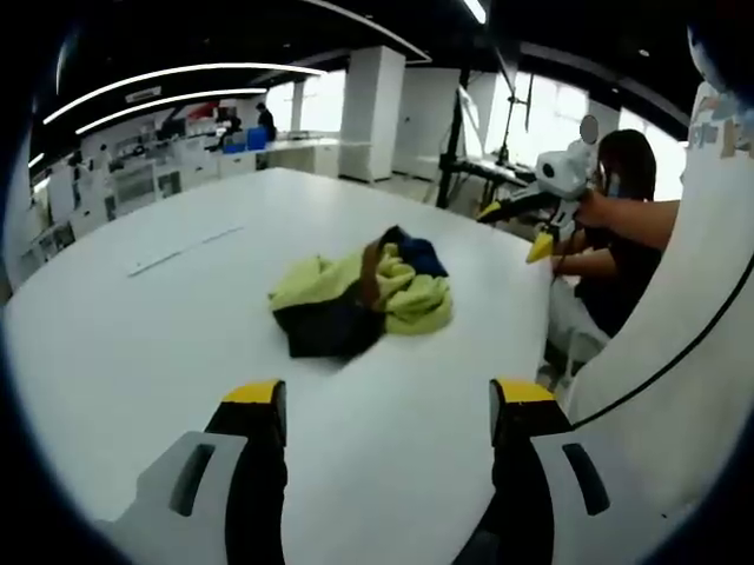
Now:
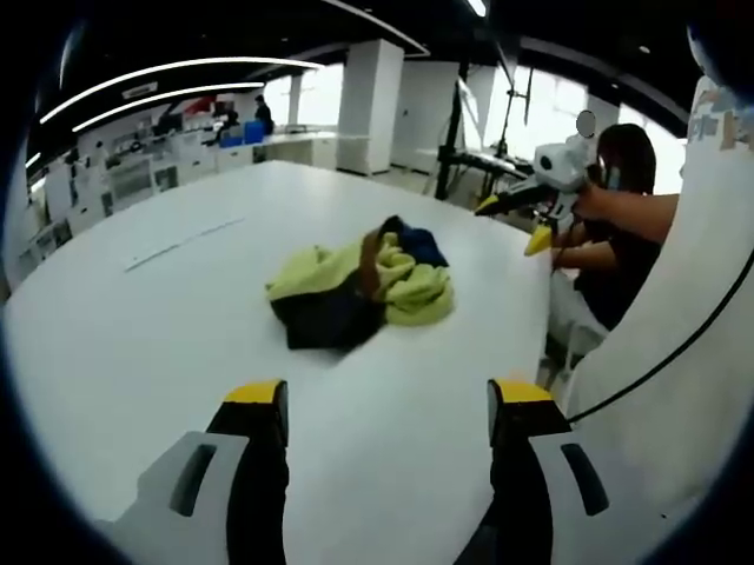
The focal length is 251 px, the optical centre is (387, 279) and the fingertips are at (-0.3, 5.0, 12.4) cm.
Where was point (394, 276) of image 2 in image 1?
[394, 286]
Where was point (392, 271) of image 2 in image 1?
[393, 281]
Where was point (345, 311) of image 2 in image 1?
[346, 320]
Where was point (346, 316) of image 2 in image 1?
[347, 326]
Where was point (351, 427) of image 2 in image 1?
[350, 432]
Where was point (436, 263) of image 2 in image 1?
[436, 273]
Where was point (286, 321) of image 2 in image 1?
[288, 330]
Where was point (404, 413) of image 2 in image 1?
[402, 420]
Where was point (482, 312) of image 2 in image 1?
[481, 321]
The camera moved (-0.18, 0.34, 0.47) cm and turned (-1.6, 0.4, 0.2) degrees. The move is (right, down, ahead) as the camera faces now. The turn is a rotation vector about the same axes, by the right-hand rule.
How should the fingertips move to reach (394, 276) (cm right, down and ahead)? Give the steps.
Match in image 1: (394, 286)
Lens distortion: small
Corrected for the turn = (394, 286) rotated by (1.6, -0.4, -0.2) degrees = (392, 279)
Shift in y = 279 - 276 = 3 px, too small to triangulate
Estimated depth ≈ 27.1 cm
Right of the camera = (x - centre x) × depth / focal length = (394 - 387) × 27.1 / 251 = 0.8 cm
Down from the camera = (y - centre y) × depth / focal length = (276 - 279) × 27.1 / 251 = -0.3 cm
Offset = (right, down, depth) - fingertips = (0.8, -0.3, 27.1) - (-0.3, 5.0, 12.4) = (1.1, -5.3, 14.7) cm
Would closing now pinch that exact spot? no
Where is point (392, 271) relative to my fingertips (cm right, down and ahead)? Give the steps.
Match in image 1: (393, 281)
Lens distortion: small
Corrected for the turn = (393, 281) rotated by (1.6, -0.4, -0.2) degrees = (391, 274)
Shift in y = 274 - 271 = 3 px, too small to triangulate
Estimated depth ≈ 27.4 cm
Right of the camera = (x - centre x) × depth / focal length = (392 - 387) × 27.4 / 251 = 0.5 cm
Down from the camera = (y - centre y) × depth / focal length = (271 - 279) × 27.4 / 251 = -0.9 cm
Offset = (right, down, depth) - fingertips = (0.5, -0.9, 27.4) - (-0.3, 5.0, 12.4) = (0.8, -5.9, 15.0) cm
Would closing now pinch that exact spot? no
